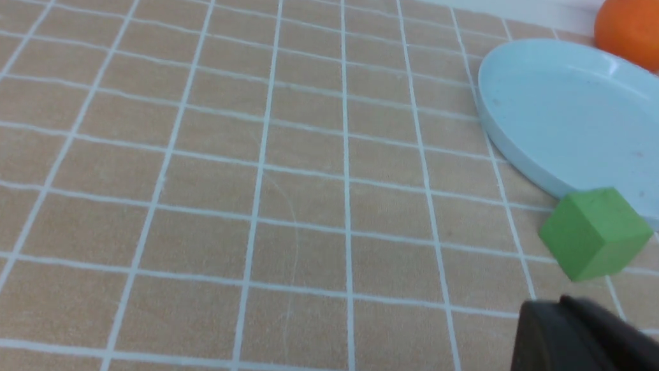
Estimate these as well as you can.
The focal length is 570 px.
How much distance lies between point [204, 217] and point [113, 90], point to point (cm)? Just the number.
10.3
How much distance lies between point [424, 311] and point [589, 228], point to point (cm)? Just the number.
9.6
How much distance lies between point [459, 326] and point [101, 5], point to point (cm)? Just the number.
29.7
Which lies at the greater depth: point [113, 90] or point [424, 311]?
point [113, 90]
In this image, is point [204, 217] over 16 centimeters away from the camera? Answer yes or no.
yes
Report the depth value at point [101, 5]. (in cm) Just the number.
37.7
Let me know the depth of point [270, 123]. (in cm) Just the number.
33.3
Could you check if point [589, 228] is closer to the camera than 20 centimeters? Answer yes or no.
no
